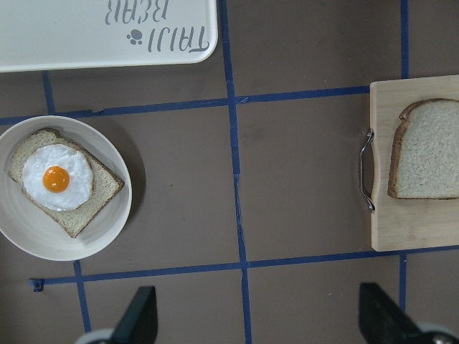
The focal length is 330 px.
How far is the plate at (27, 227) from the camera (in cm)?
45.7
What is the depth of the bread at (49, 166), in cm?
43.6
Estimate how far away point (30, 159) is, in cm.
44.3
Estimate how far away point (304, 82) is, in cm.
45.2
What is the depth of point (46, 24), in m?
0.43
